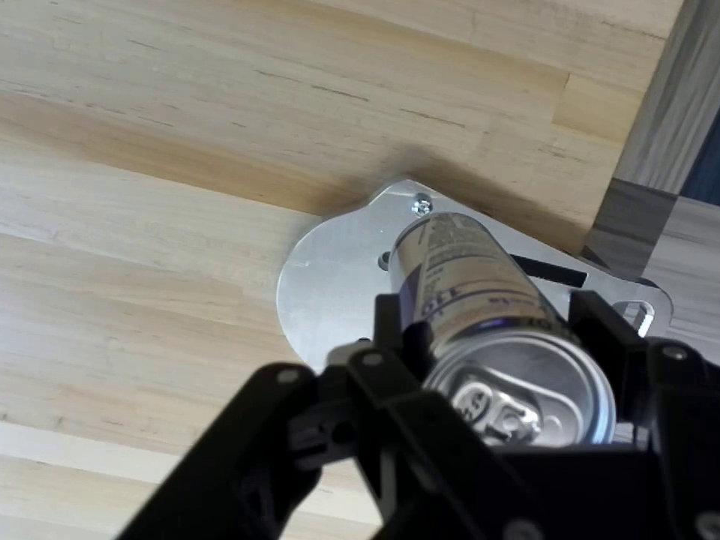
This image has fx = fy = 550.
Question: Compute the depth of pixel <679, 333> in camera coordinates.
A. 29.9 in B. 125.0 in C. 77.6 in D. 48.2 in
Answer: D.

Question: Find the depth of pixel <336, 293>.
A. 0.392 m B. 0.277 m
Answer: A.

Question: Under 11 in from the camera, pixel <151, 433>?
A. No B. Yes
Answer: A.

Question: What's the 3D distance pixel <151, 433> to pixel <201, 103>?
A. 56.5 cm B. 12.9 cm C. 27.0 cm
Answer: C.

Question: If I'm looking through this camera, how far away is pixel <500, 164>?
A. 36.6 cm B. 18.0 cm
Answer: A.

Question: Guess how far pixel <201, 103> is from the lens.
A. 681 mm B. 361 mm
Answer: B.

